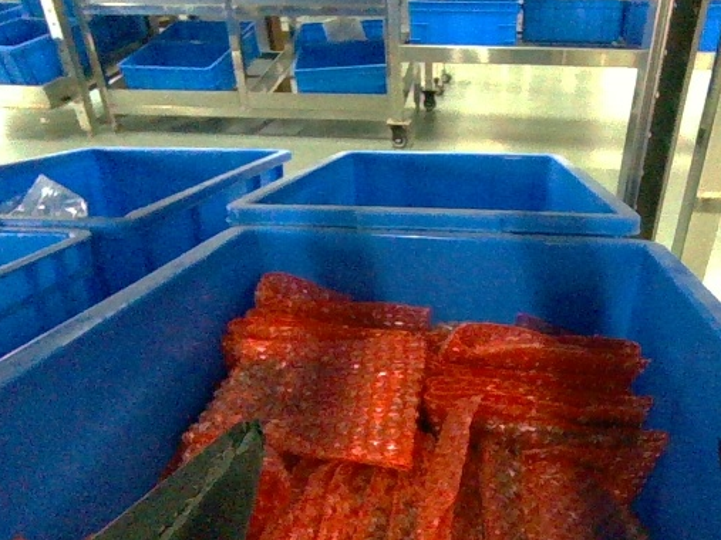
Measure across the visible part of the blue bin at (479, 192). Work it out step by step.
Actual size ≈ 35.9 cm
Edge pixels: (267, 186), (615, 196)
Size in pixels = sqrt((615 - 267)^2 + (196 - 186)^2) = 348 px
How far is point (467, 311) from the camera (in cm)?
49.2
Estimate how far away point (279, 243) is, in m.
0.478
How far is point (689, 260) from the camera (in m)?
0.753
